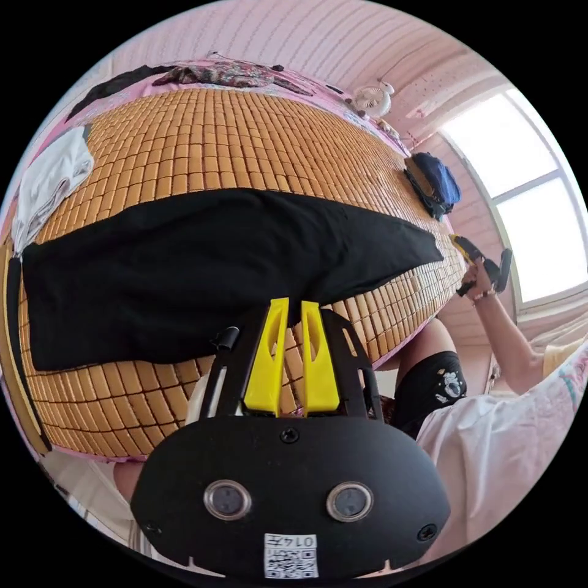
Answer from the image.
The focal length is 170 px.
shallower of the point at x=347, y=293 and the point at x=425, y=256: the point at x=347, y=293
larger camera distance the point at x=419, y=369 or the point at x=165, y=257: the point at x=419, y=369
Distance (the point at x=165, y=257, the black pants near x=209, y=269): 49 mm
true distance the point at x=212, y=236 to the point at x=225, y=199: 54 mm
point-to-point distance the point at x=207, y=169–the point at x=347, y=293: 273 mm
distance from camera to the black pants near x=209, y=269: 160 mm
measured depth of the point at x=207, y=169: 186 mm
